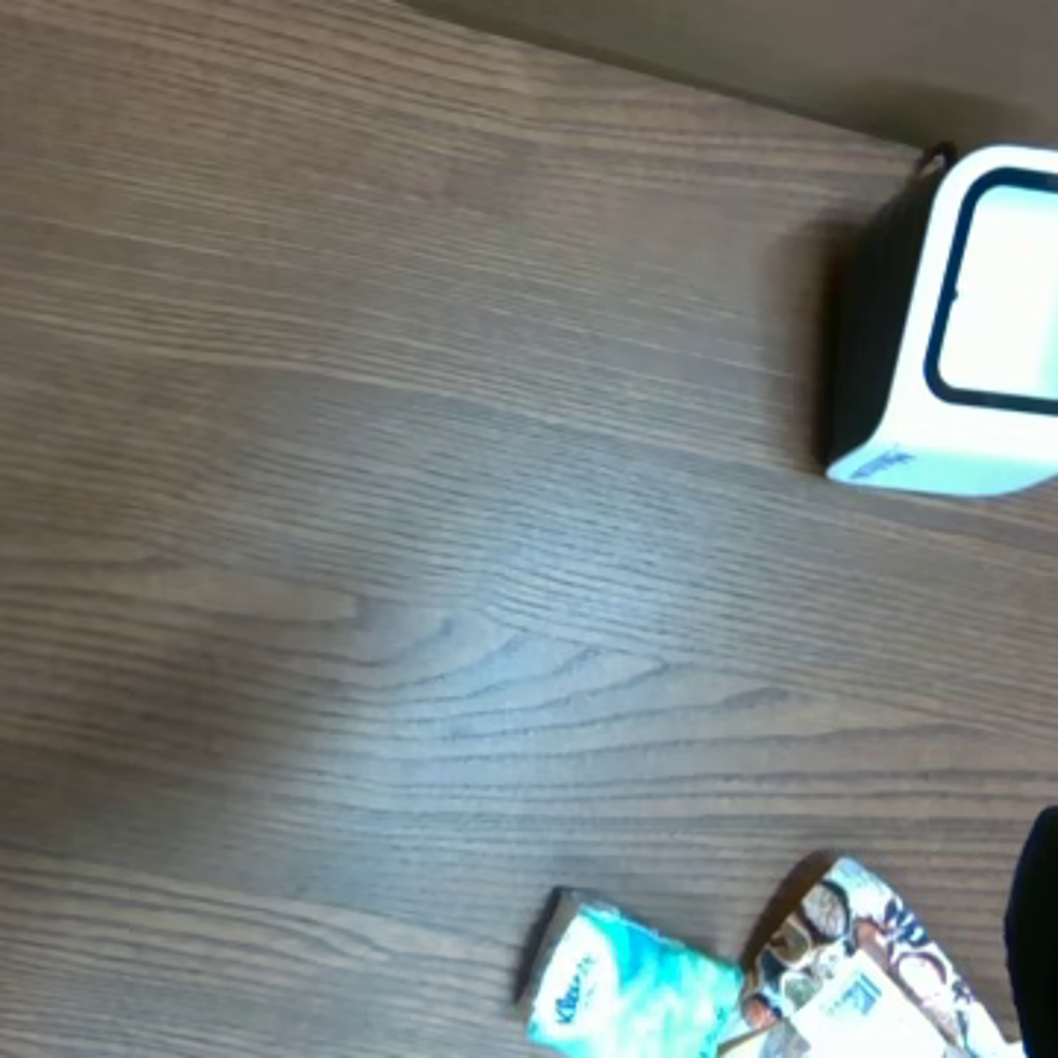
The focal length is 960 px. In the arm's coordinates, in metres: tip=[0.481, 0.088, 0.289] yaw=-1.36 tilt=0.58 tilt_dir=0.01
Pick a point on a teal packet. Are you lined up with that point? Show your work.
Teal packet: pixel (630, 997)
Where the gripper would land: (318, 692)
Gap right in the image ≈ 0.119 m
Gap up in the image ≈ -0.112 m
Image right, in the arm's axes = (cos(yaw), sin(yaw)) = (cos(-1.36), sin(-1.36)) = (0.209, -0.978)
Image up, in the arm's axes = (-sin(yaw), cos(yaw)) = (0.978, 0.209)
Move = gap right × image right + gap up × image up = 0.119 × (0.209, -0.978) + (-0.112) × (0.978, 0.209) = (-0.085, -0.140) m
New position = tip + move = (0.481, 0.088) + (-0.085, -0.140) = (0.396, -0.052) m
Distance to move = √((-0.085)² + (-0.140)²) = 0.164 m
Lined up (within 0.02 m)? 0.164 ≥ 0.02, so no
